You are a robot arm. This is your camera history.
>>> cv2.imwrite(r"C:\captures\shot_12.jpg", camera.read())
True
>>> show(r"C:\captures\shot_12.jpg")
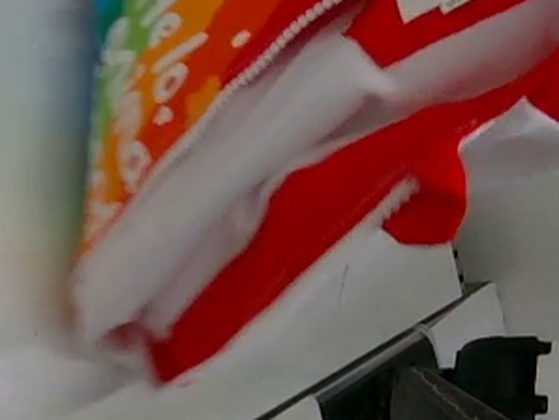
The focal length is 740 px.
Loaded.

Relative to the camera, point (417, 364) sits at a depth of 0.704m.
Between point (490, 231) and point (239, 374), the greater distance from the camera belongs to point (490, 231).
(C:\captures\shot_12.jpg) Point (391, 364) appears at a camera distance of 0.668m.
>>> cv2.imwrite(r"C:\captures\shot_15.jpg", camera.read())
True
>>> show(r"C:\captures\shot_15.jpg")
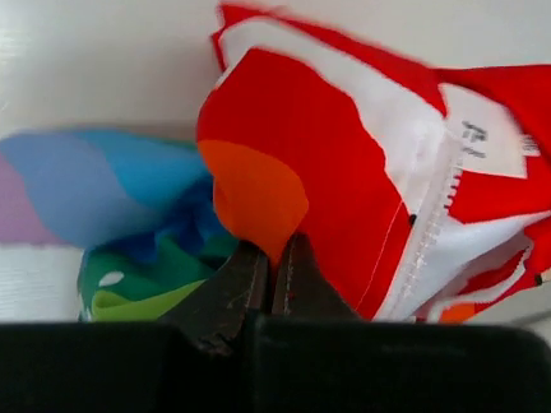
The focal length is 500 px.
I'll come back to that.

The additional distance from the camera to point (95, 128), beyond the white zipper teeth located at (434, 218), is 0.191m.
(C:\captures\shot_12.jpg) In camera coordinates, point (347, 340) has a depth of 0.638m.
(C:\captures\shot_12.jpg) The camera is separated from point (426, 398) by 0.122m.
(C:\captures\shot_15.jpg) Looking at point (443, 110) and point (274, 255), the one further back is point (443, 110).
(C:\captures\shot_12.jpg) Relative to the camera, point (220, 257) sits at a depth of 0.332m.
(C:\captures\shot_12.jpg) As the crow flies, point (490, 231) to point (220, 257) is 0.624m.
